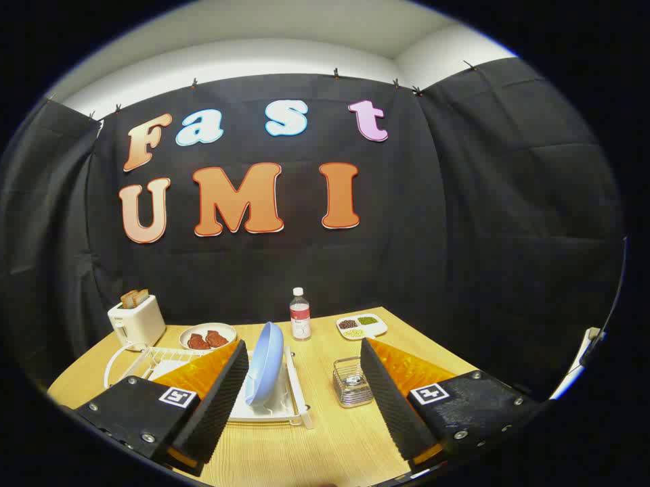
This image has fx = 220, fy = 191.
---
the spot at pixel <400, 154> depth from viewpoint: 89.8 centimetres.
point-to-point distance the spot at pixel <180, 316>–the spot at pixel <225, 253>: 38.2 centimetres.
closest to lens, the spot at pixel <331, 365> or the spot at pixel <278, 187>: The spot at pixel <331, 365>.
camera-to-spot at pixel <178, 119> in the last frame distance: 68.1 centimetres.
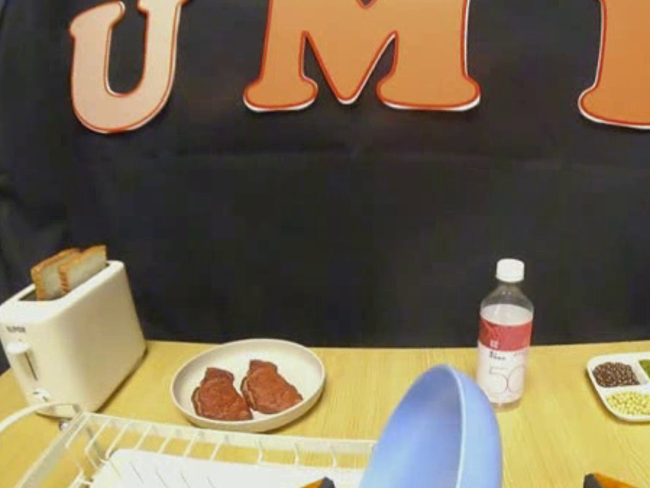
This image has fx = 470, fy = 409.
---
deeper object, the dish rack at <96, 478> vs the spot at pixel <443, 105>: The spot at pixel <443, 105>.
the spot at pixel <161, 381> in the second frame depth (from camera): 58.8 centimetres.
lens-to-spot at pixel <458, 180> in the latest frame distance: 64.5 centimetres.
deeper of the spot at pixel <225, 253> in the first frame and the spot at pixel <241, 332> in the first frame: The spot at pixel <225, 253> in the first frame.
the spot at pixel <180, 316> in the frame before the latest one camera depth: 72.8 centimetres.
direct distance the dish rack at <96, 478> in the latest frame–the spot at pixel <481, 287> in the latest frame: 58.9 centimetres.
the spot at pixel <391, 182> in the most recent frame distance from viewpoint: 66.7 centimetres.
